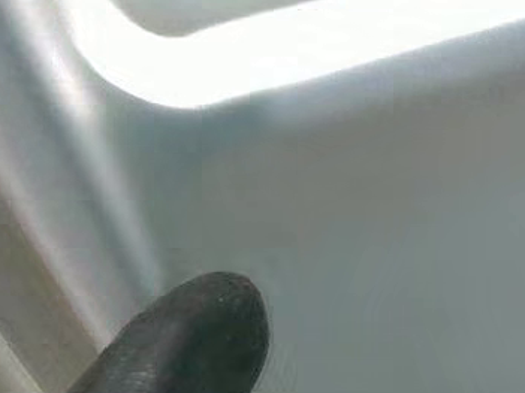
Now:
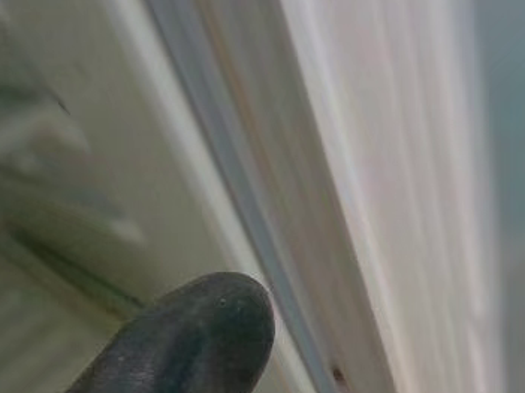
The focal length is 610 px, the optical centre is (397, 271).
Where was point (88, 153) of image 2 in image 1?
out of view
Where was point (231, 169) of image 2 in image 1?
out of view
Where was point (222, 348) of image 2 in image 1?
on the gripper
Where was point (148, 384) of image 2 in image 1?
on the gripper
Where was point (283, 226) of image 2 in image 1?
out of view
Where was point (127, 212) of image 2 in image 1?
out of view
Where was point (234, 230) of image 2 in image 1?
out of view
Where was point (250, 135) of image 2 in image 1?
out of view
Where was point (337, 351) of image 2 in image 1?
out of view
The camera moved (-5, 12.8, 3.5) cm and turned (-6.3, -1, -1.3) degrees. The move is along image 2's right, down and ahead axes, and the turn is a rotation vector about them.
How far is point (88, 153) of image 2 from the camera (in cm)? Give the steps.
In image 1: out of view, so can't triangulate
Depth by eye ≈ 31.1 cm
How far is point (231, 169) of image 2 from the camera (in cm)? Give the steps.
In image 1: out of view, so can't triangulate
Depth by eye ≈ 24.9 cm
